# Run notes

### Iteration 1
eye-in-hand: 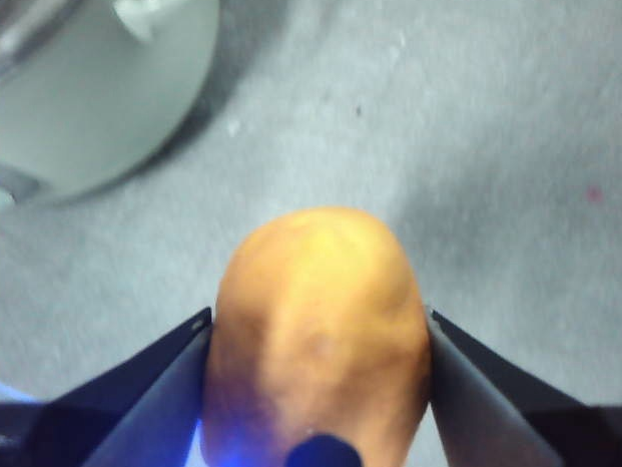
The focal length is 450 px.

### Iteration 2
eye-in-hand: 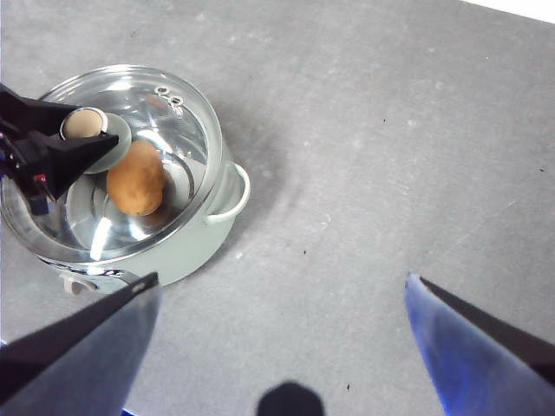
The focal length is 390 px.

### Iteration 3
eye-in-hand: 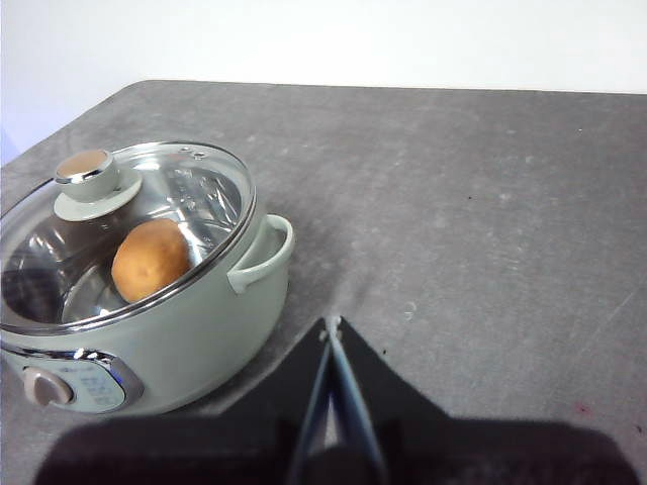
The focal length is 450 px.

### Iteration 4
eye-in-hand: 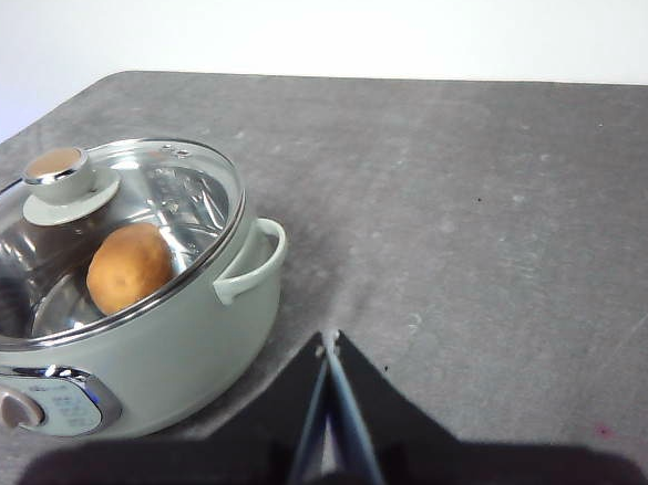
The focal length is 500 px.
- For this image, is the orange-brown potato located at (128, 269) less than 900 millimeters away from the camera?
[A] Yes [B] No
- A
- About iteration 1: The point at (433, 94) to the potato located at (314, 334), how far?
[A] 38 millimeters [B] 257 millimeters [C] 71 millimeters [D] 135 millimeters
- B
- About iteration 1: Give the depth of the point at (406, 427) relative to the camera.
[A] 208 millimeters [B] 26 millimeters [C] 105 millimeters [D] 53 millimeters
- C
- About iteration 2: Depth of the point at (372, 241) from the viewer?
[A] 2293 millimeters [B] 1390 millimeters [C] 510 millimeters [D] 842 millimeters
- C
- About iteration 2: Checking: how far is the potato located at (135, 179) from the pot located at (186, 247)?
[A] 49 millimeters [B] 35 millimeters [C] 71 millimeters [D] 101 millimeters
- D
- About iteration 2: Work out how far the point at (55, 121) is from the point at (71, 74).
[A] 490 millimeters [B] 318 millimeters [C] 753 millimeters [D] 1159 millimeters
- B
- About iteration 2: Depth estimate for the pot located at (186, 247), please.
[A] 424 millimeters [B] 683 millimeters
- A
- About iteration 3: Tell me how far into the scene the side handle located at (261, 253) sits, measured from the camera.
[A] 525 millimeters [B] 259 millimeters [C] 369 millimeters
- C
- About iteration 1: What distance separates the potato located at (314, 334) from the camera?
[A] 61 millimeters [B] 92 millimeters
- B
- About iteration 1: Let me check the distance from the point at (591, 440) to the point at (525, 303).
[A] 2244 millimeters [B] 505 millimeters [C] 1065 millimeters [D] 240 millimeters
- D
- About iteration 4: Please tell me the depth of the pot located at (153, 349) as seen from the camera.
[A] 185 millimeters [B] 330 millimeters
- B
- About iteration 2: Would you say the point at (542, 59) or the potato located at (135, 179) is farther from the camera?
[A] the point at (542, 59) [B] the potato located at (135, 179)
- A
